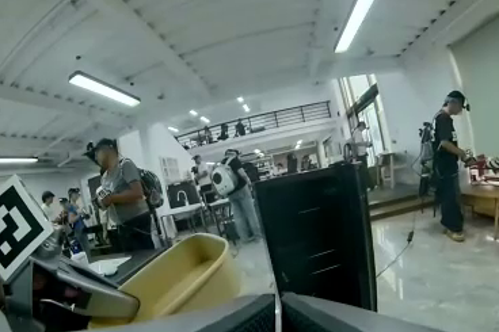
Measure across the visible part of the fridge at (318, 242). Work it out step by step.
Actual span ≈ 43.1 cm
Endpoints: (268, 251), (370, 234)
Apparent span = √((370 − 268)² + (251 − 234)²) = 103 px
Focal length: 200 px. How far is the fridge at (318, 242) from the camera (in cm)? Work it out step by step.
Depth = focal length × actual span / apparent span = 200 × 43.1 / 103 = 83.7 cm
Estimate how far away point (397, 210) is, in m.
3.18
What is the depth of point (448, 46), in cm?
219.2
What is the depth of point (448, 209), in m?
1.87
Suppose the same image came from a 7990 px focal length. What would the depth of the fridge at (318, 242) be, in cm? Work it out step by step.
Depth = focal length × actual span / apparent span = 7990 × 43.1 / 103 = 3343.4 cm
